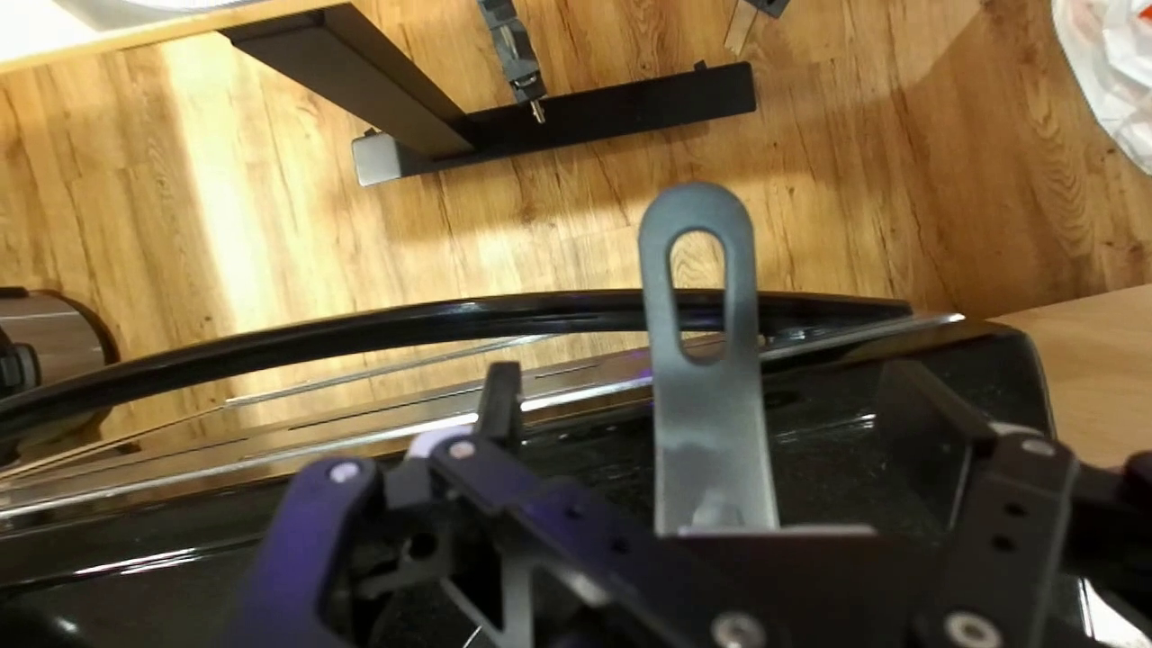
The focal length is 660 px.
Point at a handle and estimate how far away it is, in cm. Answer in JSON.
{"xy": [711, 432], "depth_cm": 17.0}
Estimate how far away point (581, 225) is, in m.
1.181
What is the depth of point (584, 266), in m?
1.185
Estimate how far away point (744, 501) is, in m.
0.172
